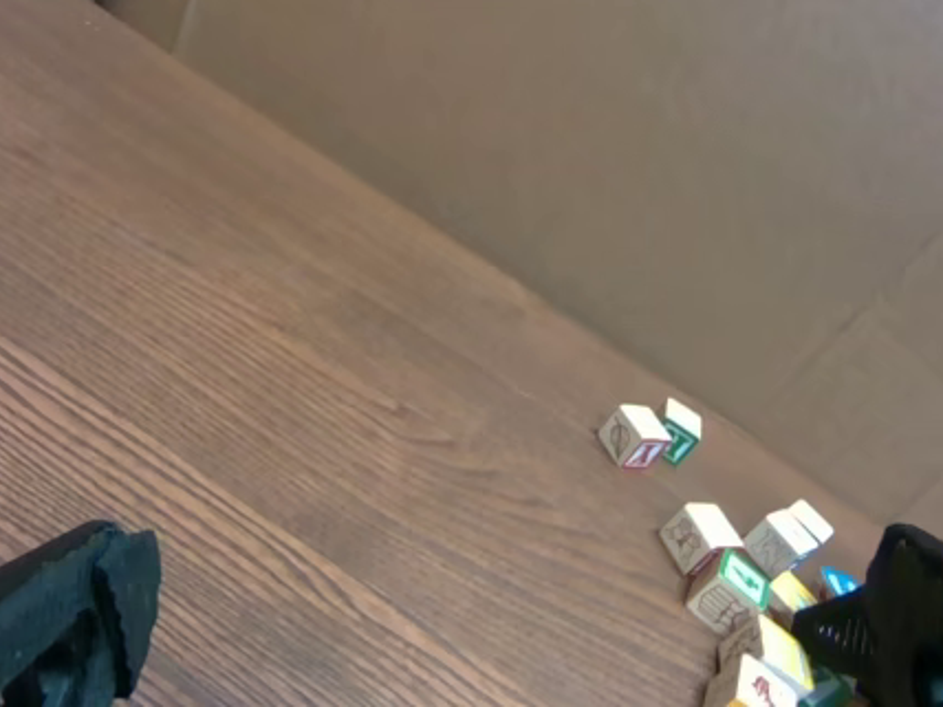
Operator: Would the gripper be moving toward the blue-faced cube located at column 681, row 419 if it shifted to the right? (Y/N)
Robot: Y
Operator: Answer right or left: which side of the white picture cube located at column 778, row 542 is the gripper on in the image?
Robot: left
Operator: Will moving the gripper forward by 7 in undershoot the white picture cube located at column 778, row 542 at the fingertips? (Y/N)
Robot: Y
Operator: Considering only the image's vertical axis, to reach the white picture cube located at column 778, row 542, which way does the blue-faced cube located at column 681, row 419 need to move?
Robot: down
